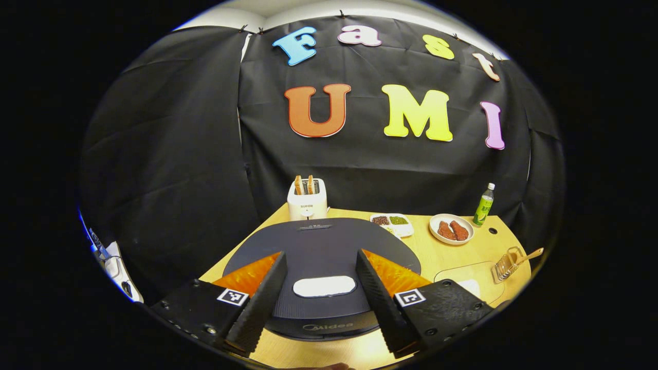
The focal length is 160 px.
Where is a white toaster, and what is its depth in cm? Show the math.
Position in the image: (307, 206)
Edges: (287, 201), (326, 197)
Apparent span = sqrt((326 - 287)^2 + (201 - 197)^2) = 39 px
Physical span ≈ 11.8 cm
Depth = focal length * physical span / apparent span = 160 * 11.8 / 39 = 48.4 cm
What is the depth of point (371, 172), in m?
0.696
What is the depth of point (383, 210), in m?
0.741
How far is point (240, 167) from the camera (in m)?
0.807
